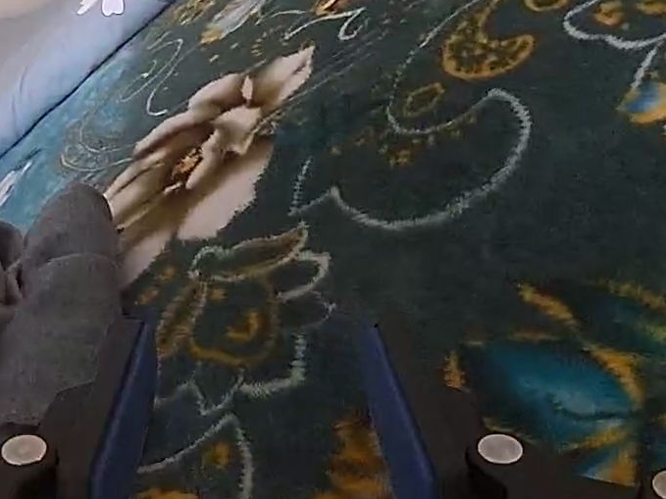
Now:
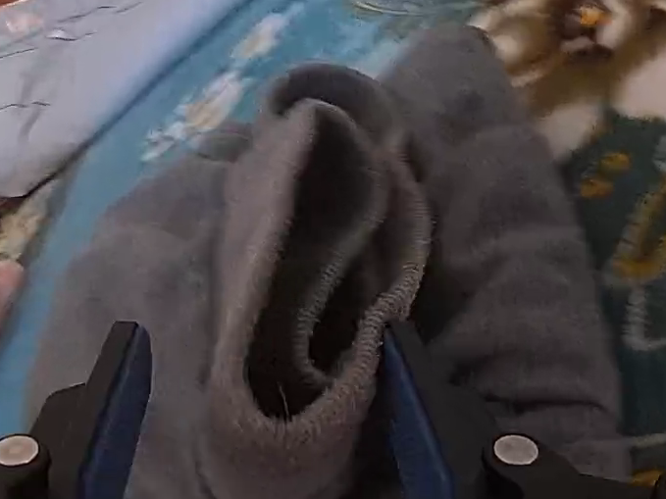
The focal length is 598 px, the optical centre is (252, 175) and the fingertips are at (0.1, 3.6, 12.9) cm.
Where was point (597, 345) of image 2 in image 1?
[107, 399]
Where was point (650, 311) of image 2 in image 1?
[163, 378]
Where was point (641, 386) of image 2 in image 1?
[153, 431]
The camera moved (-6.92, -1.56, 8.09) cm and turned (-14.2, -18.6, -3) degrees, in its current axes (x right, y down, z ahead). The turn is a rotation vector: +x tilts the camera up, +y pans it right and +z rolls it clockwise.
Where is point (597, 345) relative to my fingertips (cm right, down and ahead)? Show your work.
Match in image 1: (107, 399)
Lens distortion: too large to triangulate
Estimated depth ~ 11.8 cm
Right of the camera ~ 8.0 cm
Down from the camera ~ 3.9 cm
From the fingertips = (right, down, depth) - fingertips = (8.0, 3.9, 11.8) - (0.1, 3.6, 12.9) = (7.9, 0.3, -1.1) cm
Is that point where the fingertips would close? no
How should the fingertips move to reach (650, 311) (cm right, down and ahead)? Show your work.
Match in image 1: (163, 378)
Lens distortion: too large to triangulate
Estimated depth ~ 12.4 cm
Right of the camera ~ 10.1 cm
Down from the camera ~ 3.4 cm
From the fingertips = (right, down, depth) - fingertips = (10.1, 3.4, 12.4) - (0.1, 3.6, 12.9) = (10.0, -0.2, -0.5) cm
Is that point where the fingertips would close? no
